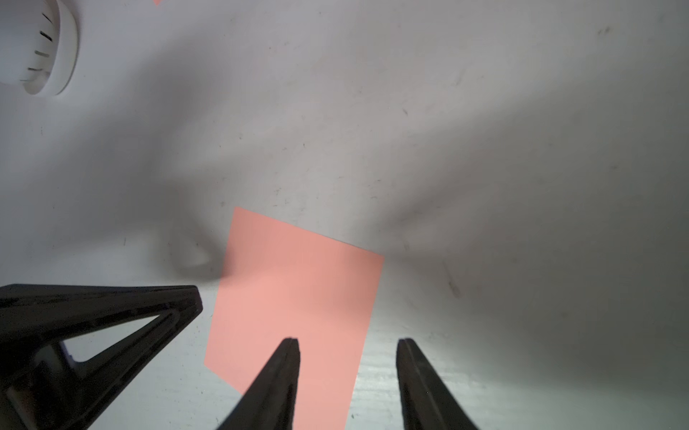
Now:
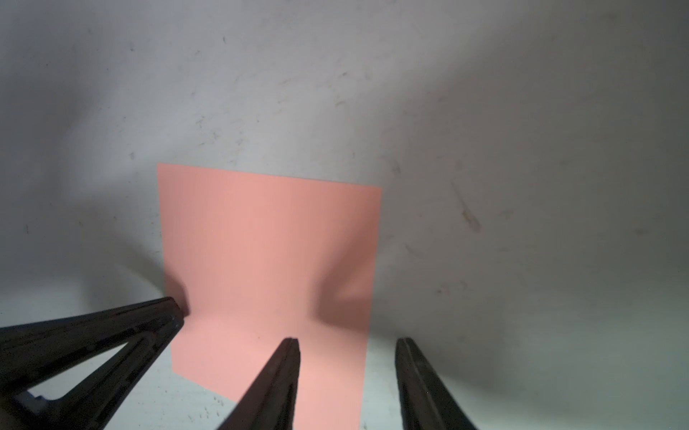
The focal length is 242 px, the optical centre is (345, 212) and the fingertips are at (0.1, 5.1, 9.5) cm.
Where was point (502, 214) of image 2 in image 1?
[476, 287]
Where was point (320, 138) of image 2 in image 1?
[358, 217]
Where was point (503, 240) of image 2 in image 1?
[474, 306]
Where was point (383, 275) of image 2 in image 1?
[380, 317]
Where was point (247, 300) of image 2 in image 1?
[274, 319]
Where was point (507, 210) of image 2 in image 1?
[479, 285]
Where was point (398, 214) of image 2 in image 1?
[402, 276]
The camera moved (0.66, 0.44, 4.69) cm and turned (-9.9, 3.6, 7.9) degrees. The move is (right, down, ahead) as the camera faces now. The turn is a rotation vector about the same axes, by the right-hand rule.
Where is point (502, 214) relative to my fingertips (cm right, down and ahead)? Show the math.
Match in image 1: (476, 287)
Lens distortion: small
With the camera's turn undone = (476, 287) rotated by (9.9, -3.6, -7.9) degrees = (459, 225)
Parallax in x = 459 - 502 = -43 px
Pixels from centre = 459 - 345 = 114 px
Depth = (focal length * move right - pixels from centre * move ahead) / parallax = (242 * 0.66 - 114 * 4.69) / (-43) = (159.72 - 534.66) / (-43) = -374.94 / (-43) = 8.7 cm
Right of the camera = (x - centre x) * depth / focal length = (502 - 345) * 8.7 / 242 = 5.6 cm
Down from the camera = (y - centre y) * depth / focal length = (214 - 212) * 8.7 / 242 = 0.1 cm
Offset = (right, down, depth) - fingertips = (5.6, 0.1, 8.7) - (0.1, 5.1, 9.5) = (5.5, -5.0, -0.8) cm
Between the fingers? no
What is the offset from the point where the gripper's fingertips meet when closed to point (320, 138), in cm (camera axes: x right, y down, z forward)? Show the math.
Match in image 1: (358, 217)
Lens distortion: small, but non-square pixels can throw off triangulation
Depth: about 9.5 cm
Right of the camera: about -1.0 cm
Down from the camera: about -2.7 cm
Offset = (right, down, depth) - fingertips = (-1.0, -2.7, 9.5) - (0.1, 5.1, 9.5) = (-1.1, -7.8, 0.0) cm
Between the fingers? no
